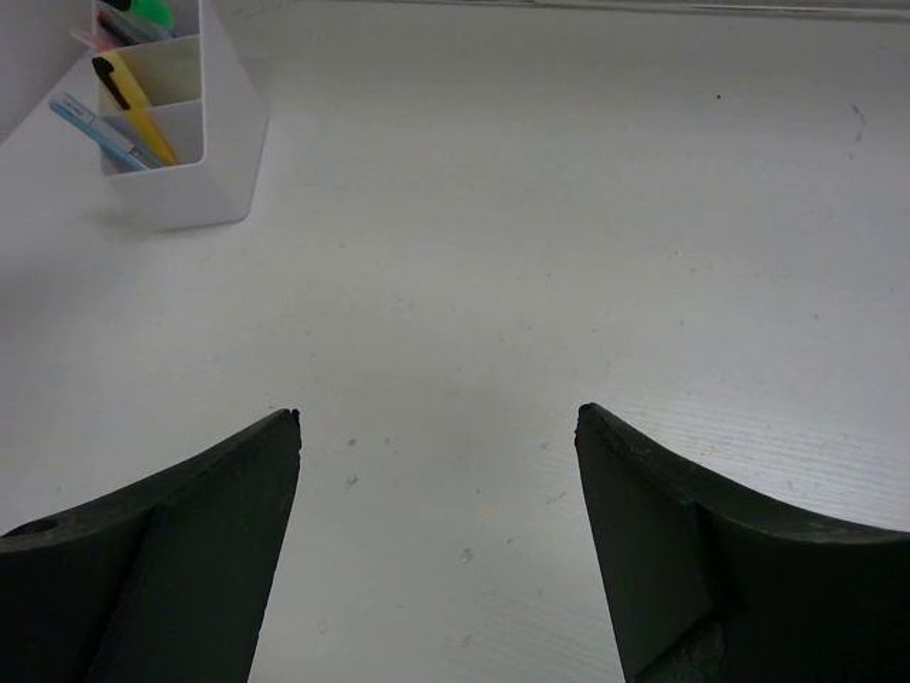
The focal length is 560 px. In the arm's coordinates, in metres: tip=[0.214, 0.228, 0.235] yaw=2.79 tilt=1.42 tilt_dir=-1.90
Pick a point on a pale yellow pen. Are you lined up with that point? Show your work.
Pale yellow pen: at (111, 70)
Going straight down, the gripper lands at: (512, 564)
Offset right in the image ≈ -0.267 m
Offset up in the image ≈ 0.331 m
Image right, in the arm's axes = (cos(yaw), sin(yaw)) = (cos(2.79), sin(2.79)) = (-0.939, 0.344)
Image up, in the arm's axes = (-sin(yaw), cos(yaw)) = (-0.344, -0.939)
Move = offset right × image right + offset up × image up = -0.267 × (-0.939, 0.344) + 0.331 × (-0.344, -0.939) = (0.137, -0.403) m
New position = tip + move = (0.214, 0.228) + (0.137, -0.403) = (0.351, -0.175) m
Length of the move = √(0.137² + (-0.403)²) = 0.426 m
Lined up (within 0.02 m)? 0.426 ≥ 0.02, so no
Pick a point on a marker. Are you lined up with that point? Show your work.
Marker: at (111, 141)
Going straight down, the gripper lands at: (512, 564)
Offset right in the image ≈ -0.295 m
Offset up in the image ≈ 0.311 m
Image right, in the arm's axes = (cos(yaw), sin(yaw)) = (cos(2.79), sin(2.79)) = (-0.939, 0.344)
Image up, in the arm's axes = (-sin(yaw), cos(yaw)) = (-0.344, -0.939)
Move = offset right × image right + offset up × image up = -0.295 × (-0.939, 0.344) + 0.311 × (-0.344, -0.939) = (0.170, -0.394) m
New position = tip + move = (0.214, 0.228) + (0.170, -0.394) = (0.384, -0.166) m
Length of the move = √(0.170² + (-0.394)²) = 0.429 m
Lined up (within 0.02 m)? 0.429 ≥ 0.02, so no
